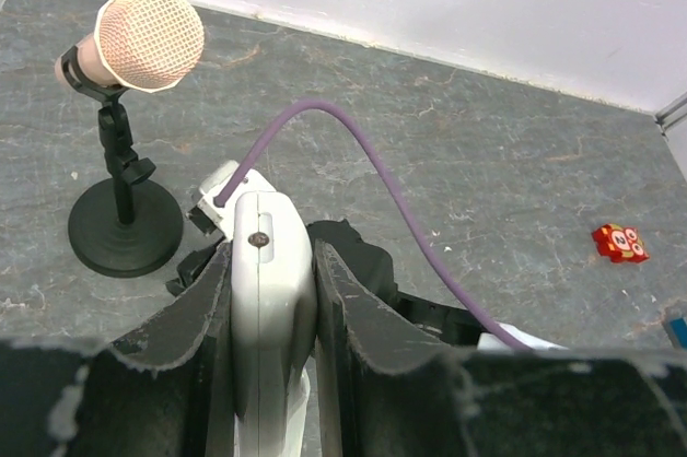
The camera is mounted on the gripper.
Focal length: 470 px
- The red block: how wide?
- The red block: about 2.7 inches.
